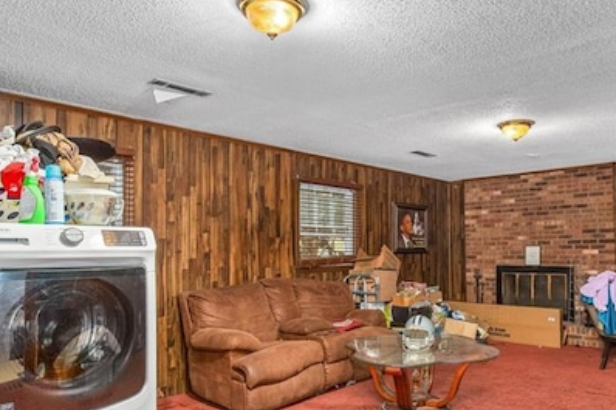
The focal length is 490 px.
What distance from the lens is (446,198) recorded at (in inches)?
282

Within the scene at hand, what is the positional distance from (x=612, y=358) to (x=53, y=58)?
5.46 meters

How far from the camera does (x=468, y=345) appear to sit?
3.42 meters

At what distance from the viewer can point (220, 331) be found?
12.3 feet

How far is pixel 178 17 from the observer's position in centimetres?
242

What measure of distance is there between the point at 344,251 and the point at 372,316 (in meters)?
1.11

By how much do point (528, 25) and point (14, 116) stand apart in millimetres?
3295

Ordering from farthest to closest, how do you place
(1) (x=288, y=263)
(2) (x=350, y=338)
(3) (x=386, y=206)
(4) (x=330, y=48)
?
(3) (x=386, y=206), (1) (x=288, y=263), (2) (x=350, y=338), (4) (x=330, y=48)

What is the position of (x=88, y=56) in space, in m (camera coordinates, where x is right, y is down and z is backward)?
(-1.17, -0.80, -2.95)

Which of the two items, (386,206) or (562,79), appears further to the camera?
(386,206)

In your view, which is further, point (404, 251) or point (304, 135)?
point (404, 251)

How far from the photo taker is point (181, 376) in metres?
4.18

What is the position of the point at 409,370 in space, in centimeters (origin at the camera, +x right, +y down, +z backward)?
(71, 116, -325)

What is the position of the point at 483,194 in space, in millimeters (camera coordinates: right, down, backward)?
(2574, -159, -6837)

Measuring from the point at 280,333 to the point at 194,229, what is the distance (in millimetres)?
1190

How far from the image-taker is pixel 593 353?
4.94 m

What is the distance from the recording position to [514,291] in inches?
248

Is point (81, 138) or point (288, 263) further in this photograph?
point (288, 263)

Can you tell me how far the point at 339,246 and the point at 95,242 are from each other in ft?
12.4

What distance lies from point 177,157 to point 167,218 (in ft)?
1.76

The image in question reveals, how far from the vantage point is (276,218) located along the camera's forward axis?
4.99 metres

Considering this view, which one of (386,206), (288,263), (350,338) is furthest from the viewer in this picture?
(386,206)

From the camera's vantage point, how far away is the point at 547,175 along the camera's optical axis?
612 centimetres
